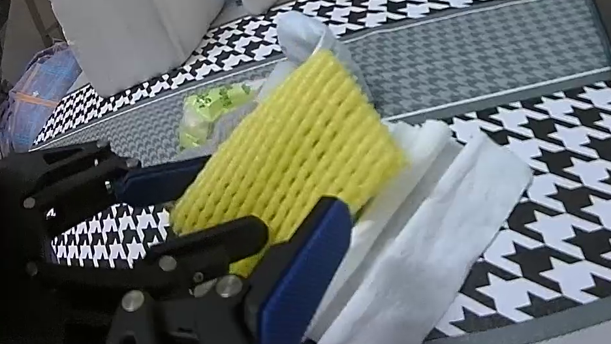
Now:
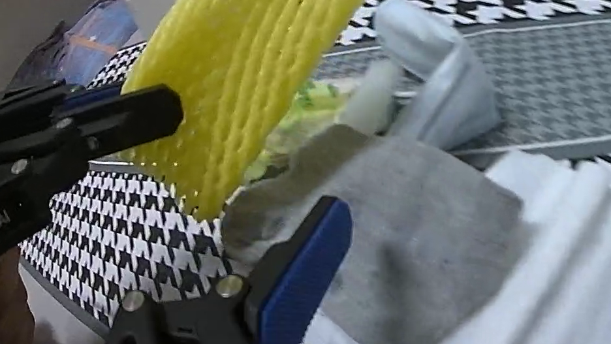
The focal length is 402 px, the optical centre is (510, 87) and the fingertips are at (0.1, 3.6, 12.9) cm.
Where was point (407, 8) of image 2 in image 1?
[299, 18]
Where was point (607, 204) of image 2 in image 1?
[443, 152]
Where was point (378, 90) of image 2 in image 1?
[276, 84]
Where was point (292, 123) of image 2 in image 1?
[216, 118]
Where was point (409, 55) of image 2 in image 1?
[301, 56]
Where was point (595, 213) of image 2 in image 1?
[433, 161]
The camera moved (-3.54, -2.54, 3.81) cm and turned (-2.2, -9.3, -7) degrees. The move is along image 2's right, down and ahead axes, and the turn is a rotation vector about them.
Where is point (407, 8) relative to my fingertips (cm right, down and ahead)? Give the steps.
Match in image 1: (299, 18)
Lens distortion: too large to triangulate
Estimated depth: about 20.7 cm
Right of the camera: about -5.5 cm
Down from the camera: about -4.2 cm
Offset = (right, down, depth) - fingertips = (-5.5, -4.2, 20.7) - (0.1, 3.6, 12.9) = (-5.6, -7.8, 7.8) cm
Between the fingers? no
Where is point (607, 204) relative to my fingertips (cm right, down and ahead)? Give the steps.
Match in image 1: (443, 152)
Lens distortion: too large to triangulate
Estimated depth: about 14.4 cm
Right of the camera: about 3.7 cm
Down from the camera: about 4.4 cm
Offset = (right, down, depth) - fingertips = (3.7, 4.4, 14.4) - (0.1, 3.6, 12.9) = (3.6, 0.8, 1.5) cm
Between the fingers? maybe
